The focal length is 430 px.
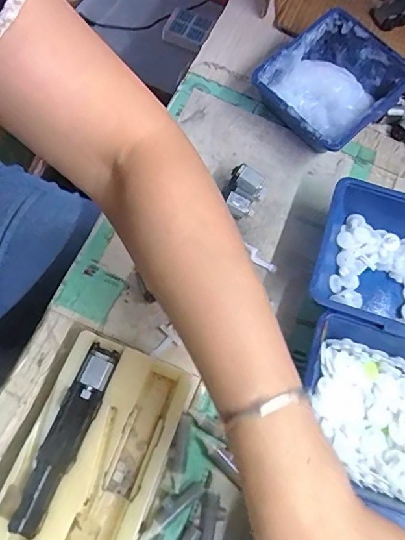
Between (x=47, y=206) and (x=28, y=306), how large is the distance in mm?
101

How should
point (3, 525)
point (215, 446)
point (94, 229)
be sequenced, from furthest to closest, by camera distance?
point (94, 229) > point (215, 446) > point (3, 525)

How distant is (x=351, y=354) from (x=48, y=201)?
0.312m

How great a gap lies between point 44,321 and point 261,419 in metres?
0.201

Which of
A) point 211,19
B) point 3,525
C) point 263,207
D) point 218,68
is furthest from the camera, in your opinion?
point 211,19

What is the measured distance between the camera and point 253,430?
20.4 cm

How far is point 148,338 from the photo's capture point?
0.342 metres

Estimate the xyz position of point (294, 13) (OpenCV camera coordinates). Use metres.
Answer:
(0.108, -0.302, 0.499)

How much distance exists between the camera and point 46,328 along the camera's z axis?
0.335 meters

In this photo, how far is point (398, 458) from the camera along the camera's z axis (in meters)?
0.315

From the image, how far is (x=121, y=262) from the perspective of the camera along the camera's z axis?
1.188 feet

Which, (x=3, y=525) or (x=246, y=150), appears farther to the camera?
(x=246, y=150)

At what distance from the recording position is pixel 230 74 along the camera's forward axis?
451 mm

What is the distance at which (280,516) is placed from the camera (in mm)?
196

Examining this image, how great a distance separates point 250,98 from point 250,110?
0.011 m

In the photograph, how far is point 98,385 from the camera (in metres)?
0.300

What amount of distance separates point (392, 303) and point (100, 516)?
280 mm

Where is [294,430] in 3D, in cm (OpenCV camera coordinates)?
(4.3, 7.5, 20.7)

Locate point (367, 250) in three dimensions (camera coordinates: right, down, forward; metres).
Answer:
(0.146, -0.018, 0.385)

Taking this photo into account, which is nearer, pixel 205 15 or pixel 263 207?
pixel 263 207

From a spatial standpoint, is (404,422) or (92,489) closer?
(92,489)

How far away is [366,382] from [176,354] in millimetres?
148

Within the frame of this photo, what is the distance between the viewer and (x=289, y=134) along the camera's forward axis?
43.3 centimetres
